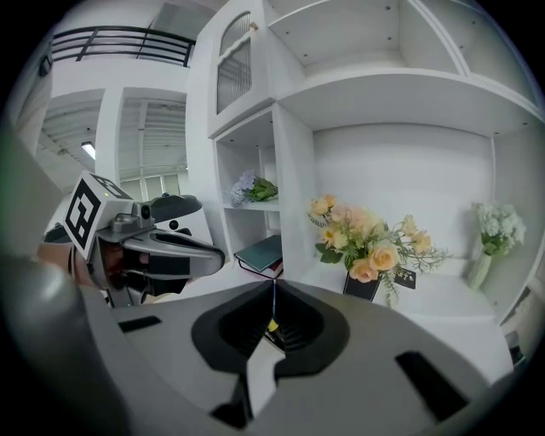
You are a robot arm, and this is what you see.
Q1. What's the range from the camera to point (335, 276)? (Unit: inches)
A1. That's 15.5 in.

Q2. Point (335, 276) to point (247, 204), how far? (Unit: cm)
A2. Around 37.5 cm, point to point.

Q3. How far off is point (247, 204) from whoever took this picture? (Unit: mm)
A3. 376 mm.

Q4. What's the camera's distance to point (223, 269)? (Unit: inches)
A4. Estimated at 19.0 in.

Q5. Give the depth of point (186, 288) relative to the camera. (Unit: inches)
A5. Looks like 14.7 in.

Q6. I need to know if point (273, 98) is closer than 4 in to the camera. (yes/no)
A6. No

